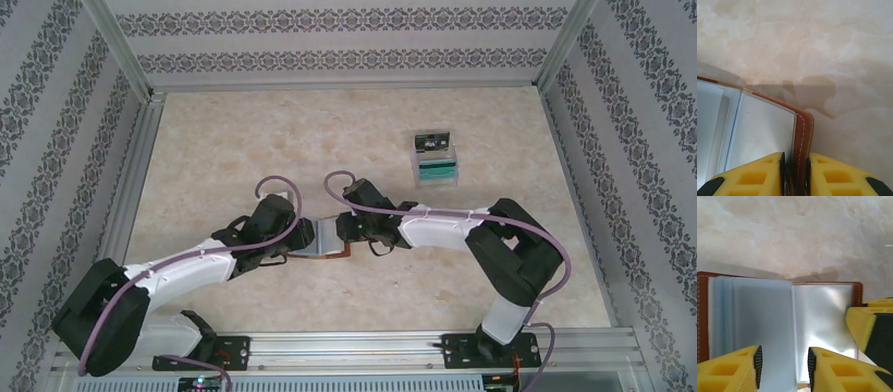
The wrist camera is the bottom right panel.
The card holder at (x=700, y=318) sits 7 centimetres from the gripper's fingertips.
